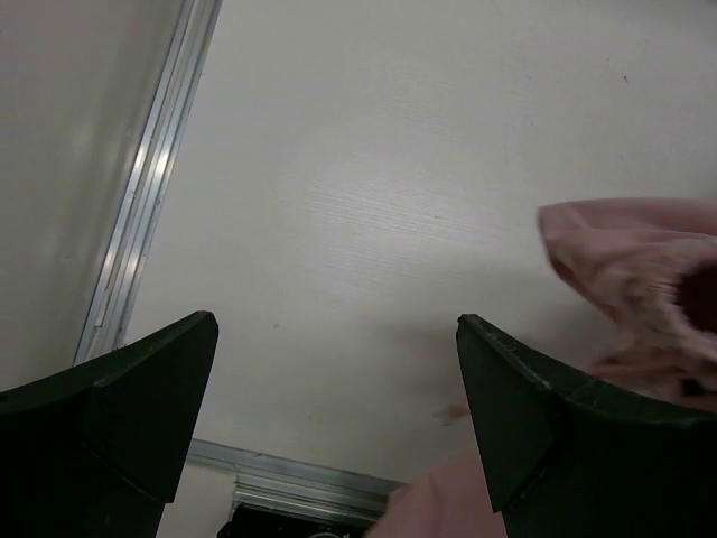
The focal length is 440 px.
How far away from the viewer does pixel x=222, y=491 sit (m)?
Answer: 0.451m
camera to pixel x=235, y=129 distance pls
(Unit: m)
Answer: 0.500m
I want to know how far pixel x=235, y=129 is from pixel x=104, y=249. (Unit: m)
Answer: 0.201m
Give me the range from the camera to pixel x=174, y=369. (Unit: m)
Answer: 0.117m
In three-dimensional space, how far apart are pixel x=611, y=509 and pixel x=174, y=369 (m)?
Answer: 0.101m
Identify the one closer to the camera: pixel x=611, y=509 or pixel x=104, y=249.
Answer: pixel x=611, y=509
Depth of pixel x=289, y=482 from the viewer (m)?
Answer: 0.465m
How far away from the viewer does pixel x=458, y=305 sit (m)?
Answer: 0.495m
